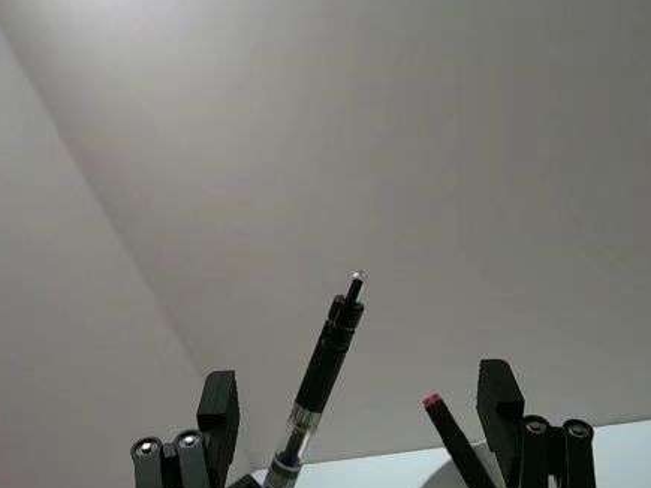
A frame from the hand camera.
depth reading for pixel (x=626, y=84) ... 0.403 metres
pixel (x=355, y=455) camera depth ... 0.805 metres
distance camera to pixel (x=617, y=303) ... 0.475 metres
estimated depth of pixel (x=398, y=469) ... 0.719 metres
